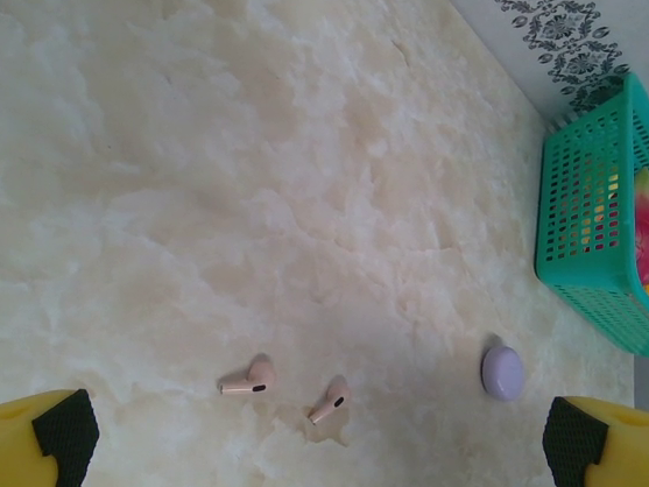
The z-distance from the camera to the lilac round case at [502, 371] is 0.402 m.
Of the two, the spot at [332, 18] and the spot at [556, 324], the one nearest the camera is the spot at [332, 18].
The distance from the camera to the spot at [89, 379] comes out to 0.202 m.
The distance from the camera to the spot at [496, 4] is 0.470 m.
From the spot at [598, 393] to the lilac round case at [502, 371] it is 0.283 m.
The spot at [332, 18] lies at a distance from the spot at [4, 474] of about 0.354 m.
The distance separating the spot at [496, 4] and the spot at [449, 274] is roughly 0.288 m.
